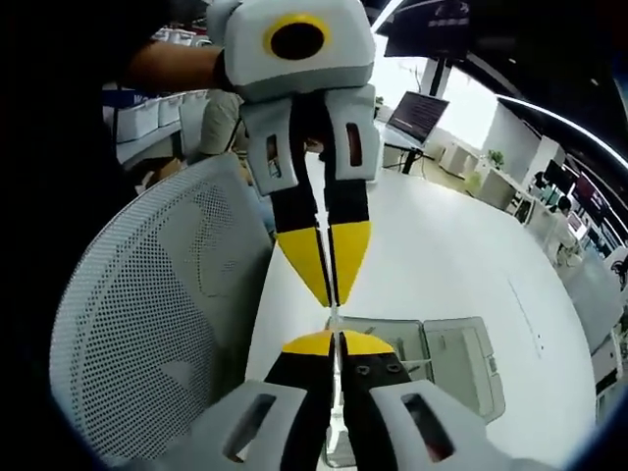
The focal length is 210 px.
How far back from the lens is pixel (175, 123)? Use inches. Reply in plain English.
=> The range from the camera to pixel (175, 123) is 45.1 inches.
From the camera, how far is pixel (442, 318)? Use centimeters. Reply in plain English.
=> From the lens, pixel (442, 318) is about 28.3 centimeters away.
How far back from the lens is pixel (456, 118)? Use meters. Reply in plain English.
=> In camera coordinates, pixel (456, 118) has a depth of 3.483 meters.
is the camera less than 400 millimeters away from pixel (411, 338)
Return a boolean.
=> True
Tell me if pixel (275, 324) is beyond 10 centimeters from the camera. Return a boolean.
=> True
